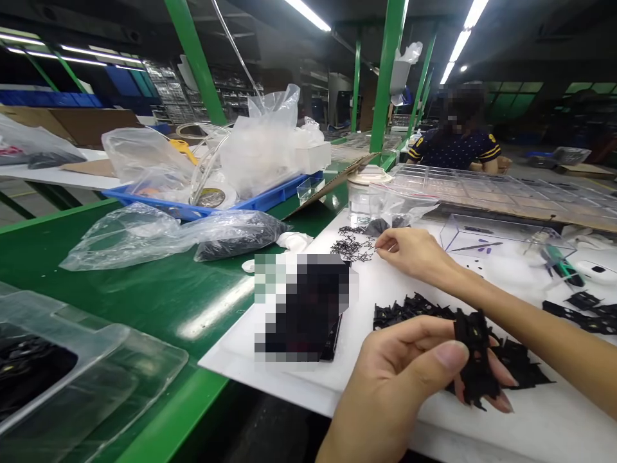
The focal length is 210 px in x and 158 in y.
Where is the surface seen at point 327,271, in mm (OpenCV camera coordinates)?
(26, 71, 276)

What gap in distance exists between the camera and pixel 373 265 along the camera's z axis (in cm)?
31.4

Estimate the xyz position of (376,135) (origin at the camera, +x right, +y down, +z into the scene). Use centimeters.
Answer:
(22.0, -41.1, 63.3)

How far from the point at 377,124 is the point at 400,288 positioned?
661 mm

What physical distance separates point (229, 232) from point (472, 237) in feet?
1.49

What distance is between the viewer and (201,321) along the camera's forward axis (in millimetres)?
303

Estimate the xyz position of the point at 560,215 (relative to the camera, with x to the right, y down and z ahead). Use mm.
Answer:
(472, -41, 306)

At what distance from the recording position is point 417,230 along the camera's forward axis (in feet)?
0.81

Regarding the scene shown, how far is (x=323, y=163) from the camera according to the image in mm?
742

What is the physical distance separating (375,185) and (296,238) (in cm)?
19.9

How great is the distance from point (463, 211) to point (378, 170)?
0.24m

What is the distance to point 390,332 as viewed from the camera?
0.14 metres

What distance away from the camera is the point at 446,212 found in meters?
0.44

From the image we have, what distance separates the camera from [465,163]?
973 millimetres

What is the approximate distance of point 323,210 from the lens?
664 mm

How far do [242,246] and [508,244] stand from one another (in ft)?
1.59

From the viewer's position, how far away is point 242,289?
1.095ft
